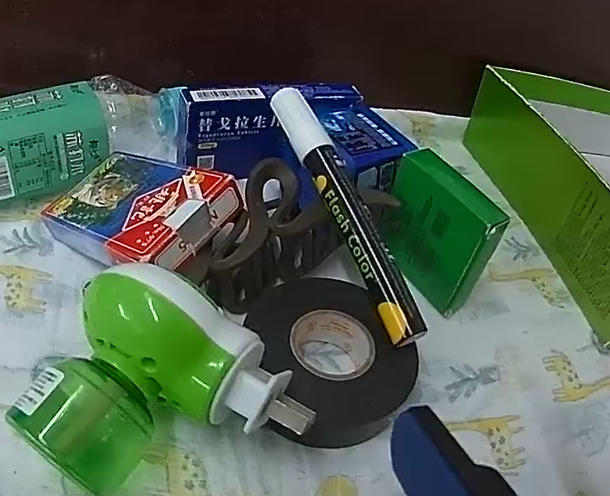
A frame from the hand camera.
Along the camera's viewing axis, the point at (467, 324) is twenty-six centimetres out.
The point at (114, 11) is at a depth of twenty-eight centimetres.
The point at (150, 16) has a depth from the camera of twenty-nine centimetres.
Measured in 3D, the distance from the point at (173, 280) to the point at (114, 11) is twenty-one centimetres.
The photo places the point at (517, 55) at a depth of thirty-seven centimetres.
